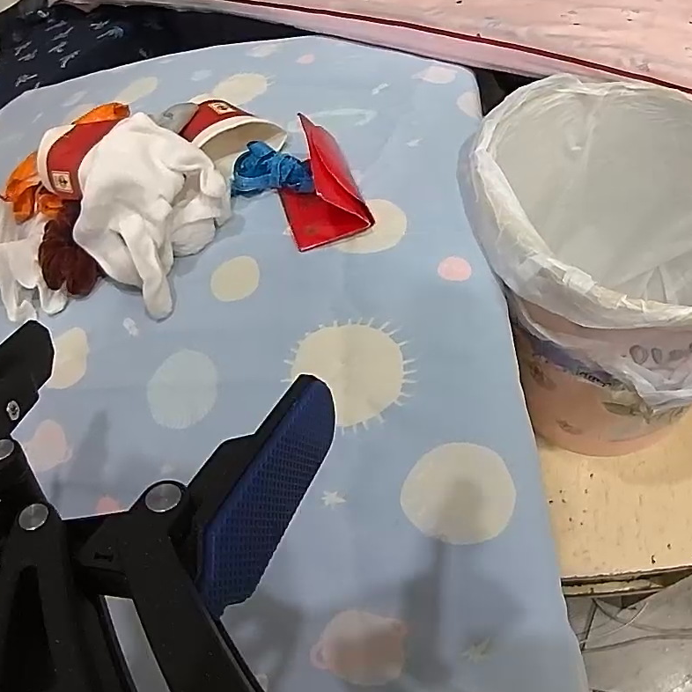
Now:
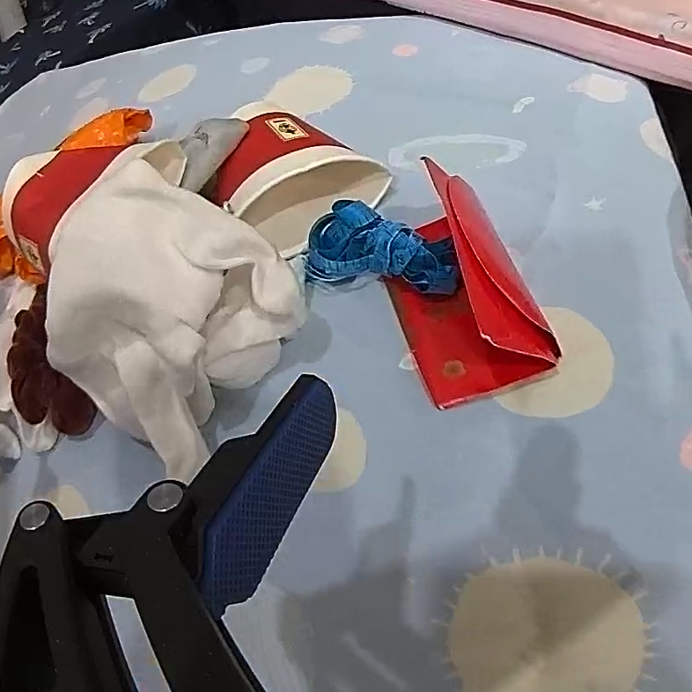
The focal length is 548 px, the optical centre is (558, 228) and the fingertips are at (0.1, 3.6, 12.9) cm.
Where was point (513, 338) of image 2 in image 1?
[346, 210]
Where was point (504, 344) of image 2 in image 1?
[340, 213]
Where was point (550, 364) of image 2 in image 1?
[368, 225]
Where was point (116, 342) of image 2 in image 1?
[120, 217]
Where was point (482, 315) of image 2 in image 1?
[328, 198]
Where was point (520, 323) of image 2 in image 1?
[351, 202]
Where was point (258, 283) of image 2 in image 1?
[203, 180]
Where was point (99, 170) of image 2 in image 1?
[107, 129]
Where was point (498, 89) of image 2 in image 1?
[365, 80]
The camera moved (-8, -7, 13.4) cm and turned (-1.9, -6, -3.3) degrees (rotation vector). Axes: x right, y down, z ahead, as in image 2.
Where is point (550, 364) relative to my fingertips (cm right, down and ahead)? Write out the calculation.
Same point in image 1: (368, 225)
Lens distortion: small
Corrected for the turn = (368, 225) rotated by (1.9, 6, 3.3) degrees = (431, 198)
Shift in y = 198 − 364 = -166 px
Pixels from centre = 198 − 228 = -30 px
Depth = (focal length × move down − pixels from centre × move ahead) / shift = (548 × (-7) − (-30) × 13.4) / (-166) = (-3836 − (-402)) / (-166) = -3434 / (-166) = 20.7 cm
Right of the camera = (x − centre x) × depth / focal length = (550 − 558) × 20.7 / 548 = -0.3 cm
Down from the camera = (y − centre y) × depth / focal length = (364 − 228) × 20.7 / 548 = 5.1 cm
From the fingertips = (right, down, depth) − fingertips = (-0.3, 5.1, 20.7) − (0.1, 3.6, 12.9) = (-0.4, 1.5, 7.8) cm
Would closing now pinch that exact spot? no
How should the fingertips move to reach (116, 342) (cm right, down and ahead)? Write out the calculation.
Same point in image 1: (120, 217)
Lens distortion: too large to triangulate
Estimated depth ≈ 13.8 cm
Right of the camera ≈ -15.1 cm
Down from the camera ≈ 3.9 cm
From the fingertips = (right, down, depth) − fingertips = (-15.1, 3.9, 13.8) − (0.1, 3.6, 12.9) = (-15.2, 0.3, 0.9) cm
Would closing now pinch that exact spot? no
